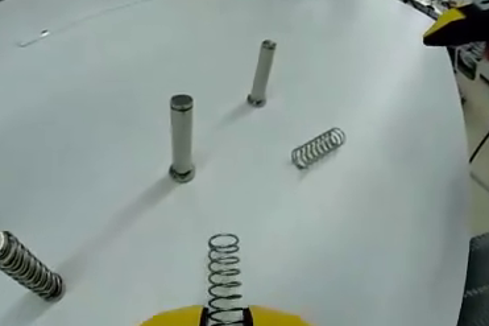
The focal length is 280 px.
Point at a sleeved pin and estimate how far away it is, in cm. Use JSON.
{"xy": [24, 263], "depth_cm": 8.9}
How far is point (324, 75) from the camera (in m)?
0.296
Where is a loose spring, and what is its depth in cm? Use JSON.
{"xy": [318, 145], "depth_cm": 20.7}
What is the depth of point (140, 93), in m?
0.233
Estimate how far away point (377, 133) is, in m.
0.242
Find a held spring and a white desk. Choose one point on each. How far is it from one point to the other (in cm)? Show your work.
Held spring: at (224, 280), depth ≈ 14.1 cm
White desk: at (78, 49), depth ≈ 28.2 cm
Gap in the image plane ≈ 28.4 cm
Depth gap = 28.2 − 14.1 = 14.1 cm
Distance = √(gap in the image plane² + depth gap²) = √(28.4² + 14.1²) = 31.7 cm
